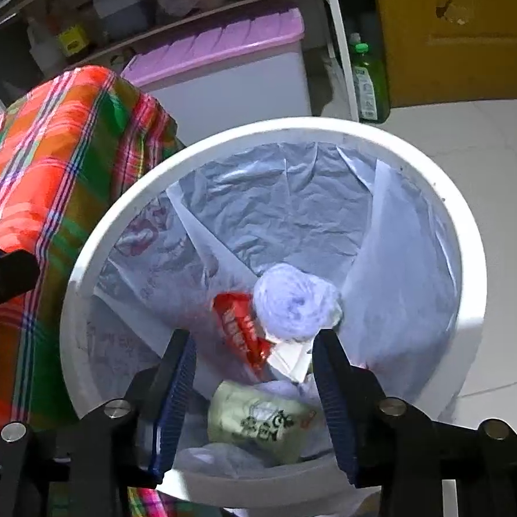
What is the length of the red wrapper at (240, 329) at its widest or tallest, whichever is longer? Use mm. 81 mm
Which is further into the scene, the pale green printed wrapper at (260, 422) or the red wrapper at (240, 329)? the red wrapper
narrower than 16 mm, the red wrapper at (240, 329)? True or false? false
